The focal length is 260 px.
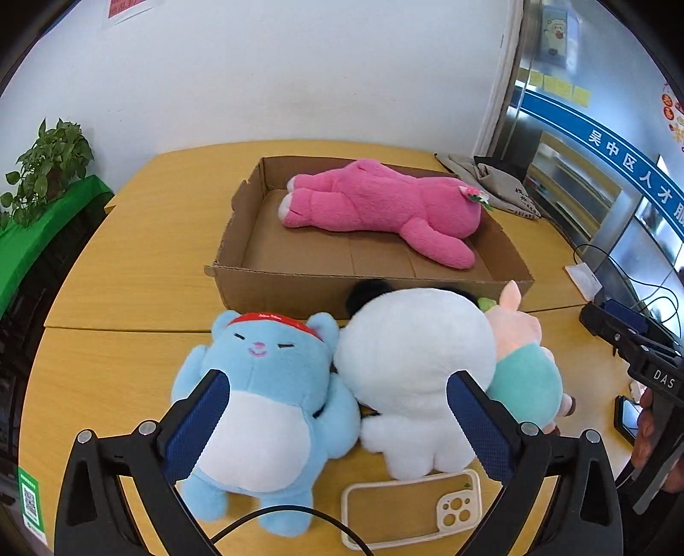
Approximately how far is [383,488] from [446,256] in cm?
34.5

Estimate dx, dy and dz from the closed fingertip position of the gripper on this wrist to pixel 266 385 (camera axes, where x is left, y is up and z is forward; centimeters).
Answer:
(5.3, -3.2, 5.1)

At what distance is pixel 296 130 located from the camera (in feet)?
2.60

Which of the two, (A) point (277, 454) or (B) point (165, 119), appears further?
(B) point (165, 119)

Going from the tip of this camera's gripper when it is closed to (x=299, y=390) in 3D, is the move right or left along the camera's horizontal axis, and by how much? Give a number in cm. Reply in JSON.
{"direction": "left", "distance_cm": 3.1}

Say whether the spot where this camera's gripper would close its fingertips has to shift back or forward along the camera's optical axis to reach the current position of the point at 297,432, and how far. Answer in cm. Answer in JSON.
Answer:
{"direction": "forward", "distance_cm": 4.4}

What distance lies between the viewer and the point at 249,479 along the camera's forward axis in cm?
14.8

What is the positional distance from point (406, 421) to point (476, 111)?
3.711ft

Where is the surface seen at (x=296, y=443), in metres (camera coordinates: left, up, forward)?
(0.031, -0.108, 0.168)

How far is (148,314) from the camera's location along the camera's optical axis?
0.991 feet

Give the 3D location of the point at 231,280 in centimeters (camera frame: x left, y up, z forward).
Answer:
(11.4, 1.5, 26.2)

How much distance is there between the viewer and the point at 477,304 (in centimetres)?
30.9

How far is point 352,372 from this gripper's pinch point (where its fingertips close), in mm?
95

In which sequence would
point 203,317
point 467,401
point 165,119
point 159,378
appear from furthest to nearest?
point 165,119 > point 203,317 > point 159,378 > point 467,401

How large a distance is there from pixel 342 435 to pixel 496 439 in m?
0.17

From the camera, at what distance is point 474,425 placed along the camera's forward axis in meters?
0.08

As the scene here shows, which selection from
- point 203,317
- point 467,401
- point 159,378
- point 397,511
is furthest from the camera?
point 203,317

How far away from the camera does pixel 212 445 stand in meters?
0.15

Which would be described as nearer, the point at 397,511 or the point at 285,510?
the point at 285,510

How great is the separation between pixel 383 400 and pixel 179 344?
0.829ft

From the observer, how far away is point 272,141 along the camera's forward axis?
0.79 m

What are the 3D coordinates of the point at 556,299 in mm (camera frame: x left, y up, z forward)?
(-469, -10, 424)

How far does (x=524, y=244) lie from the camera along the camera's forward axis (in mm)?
543

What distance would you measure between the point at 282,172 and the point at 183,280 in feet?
0.98

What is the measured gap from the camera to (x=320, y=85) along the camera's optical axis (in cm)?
67.2

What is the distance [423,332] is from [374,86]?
2.940ft

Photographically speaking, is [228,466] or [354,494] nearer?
[228,466]
